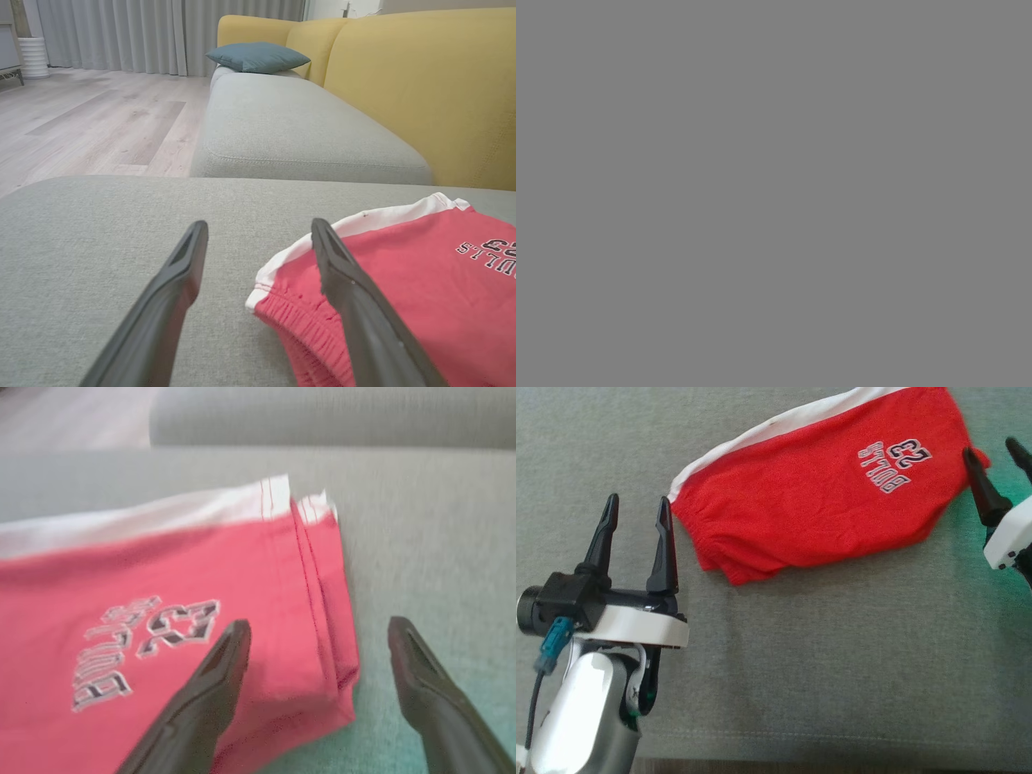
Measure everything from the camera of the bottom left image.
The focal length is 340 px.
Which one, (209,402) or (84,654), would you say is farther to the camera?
(209,402)

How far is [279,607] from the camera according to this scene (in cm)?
14.5

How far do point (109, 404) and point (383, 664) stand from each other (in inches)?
66.74

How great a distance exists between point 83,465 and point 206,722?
0.336 meters

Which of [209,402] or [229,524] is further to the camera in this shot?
[209,402]

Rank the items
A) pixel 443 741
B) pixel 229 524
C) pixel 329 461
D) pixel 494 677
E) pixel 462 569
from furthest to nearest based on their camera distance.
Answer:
pixel 329 461, pixel 229 524, pixel 462 569, pixel 494 677, pixel 443 741

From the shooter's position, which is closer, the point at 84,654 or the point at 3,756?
the point at 3,756

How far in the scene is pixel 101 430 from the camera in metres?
1.368

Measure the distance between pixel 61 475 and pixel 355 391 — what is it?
0.313m

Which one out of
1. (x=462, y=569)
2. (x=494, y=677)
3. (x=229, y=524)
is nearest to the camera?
(x=494, y=677)

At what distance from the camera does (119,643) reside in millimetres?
154

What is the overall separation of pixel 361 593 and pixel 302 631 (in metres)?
0.045

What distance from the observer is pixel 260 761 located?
0.388 feet

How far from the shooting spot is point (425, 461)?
22.6cm

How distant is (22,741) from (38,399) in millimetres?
2100

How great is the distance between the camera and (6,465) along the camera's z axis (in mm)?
400

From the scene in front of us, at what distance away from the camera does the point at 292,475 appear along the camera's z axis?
247 mm

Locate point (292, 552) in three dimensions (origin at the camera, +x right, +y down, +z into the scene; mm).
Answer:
(17, -14, 170)

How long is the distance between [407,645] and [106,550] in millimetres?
166

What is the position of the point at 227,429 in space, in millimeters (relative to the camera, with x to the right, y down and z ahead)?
(-37, -192, 459)

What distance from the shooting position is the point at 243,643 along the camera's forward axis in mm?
103

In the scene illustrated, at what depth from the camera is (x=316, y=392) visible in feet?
1.325

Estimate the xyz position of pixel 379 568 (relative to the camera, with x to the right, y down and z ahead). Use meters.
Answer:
(0.062, -0.006, 0.167)
